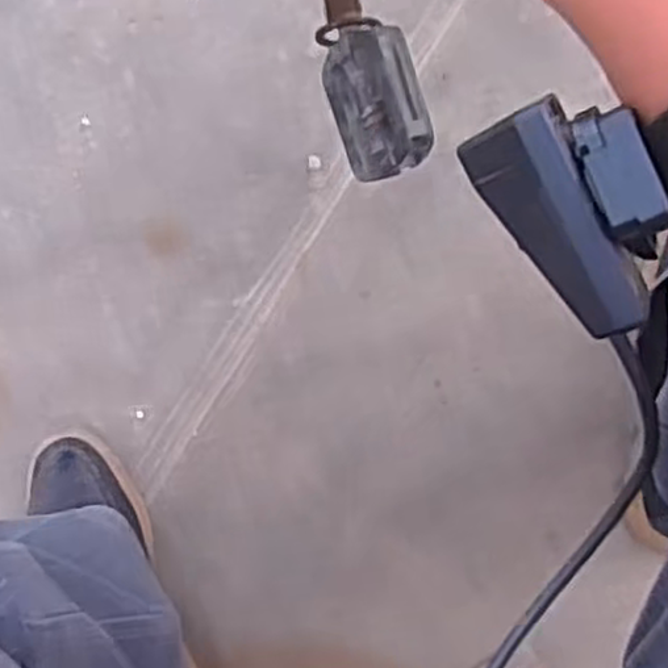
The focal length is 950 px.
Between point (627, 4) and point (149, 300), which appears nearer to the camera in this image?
point (627, 4)

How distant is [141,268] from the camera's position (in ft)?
2.557

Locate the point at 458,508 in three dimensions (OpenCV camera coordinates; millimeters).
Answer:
(101, 144, 782)

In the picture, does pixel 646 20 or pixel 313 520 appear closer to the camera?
pixel 646 20

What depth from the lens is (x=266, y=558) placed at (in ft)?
2.518

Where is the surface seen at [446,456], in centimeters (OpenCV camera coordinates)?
(9.1, 10.1, 78.0)

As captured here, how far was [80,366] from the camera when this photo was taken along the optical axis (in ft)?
2.550

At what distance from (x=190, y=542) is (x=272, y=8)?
438 mm

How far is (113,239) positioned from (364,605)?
0.368 meters

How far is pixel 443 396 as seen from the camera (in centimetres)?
77.4

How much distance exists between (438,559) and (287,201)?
0.318 metres

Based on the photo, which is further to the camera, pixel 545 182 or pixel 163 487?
pixel 163 487

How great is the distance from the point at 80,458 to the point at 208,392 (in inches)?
4.54

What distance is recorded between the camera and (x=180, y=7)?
2.566 feet

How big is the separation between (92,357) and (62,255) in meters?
0.089

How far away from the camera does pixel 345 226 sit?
0.756 m

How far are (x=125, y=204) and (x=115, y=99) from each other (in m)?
0.086

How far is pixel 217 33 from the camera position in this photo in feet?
2.562

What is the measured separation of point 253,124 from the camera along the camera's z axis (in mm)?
774

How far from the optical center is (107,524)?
0.681m

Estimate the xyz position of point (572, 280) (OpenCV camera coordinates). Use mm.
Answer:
(68, -15, 280)
